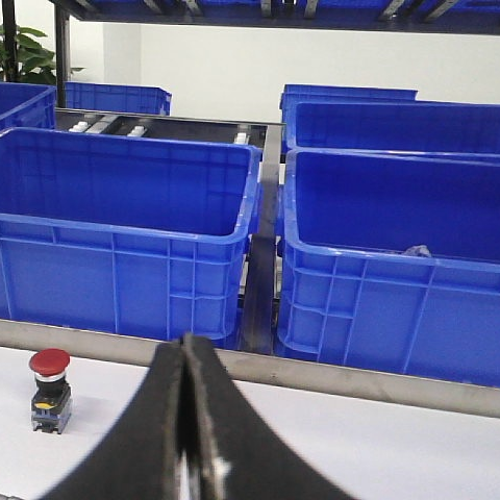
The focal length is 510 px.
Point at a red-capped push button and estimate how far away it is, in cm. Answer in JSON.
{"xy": [50, 391], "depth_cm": 49.6}
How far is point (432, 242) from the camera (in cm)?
80.6
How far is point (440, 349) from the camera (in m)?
0.547
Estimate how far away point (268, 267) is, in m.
0.758
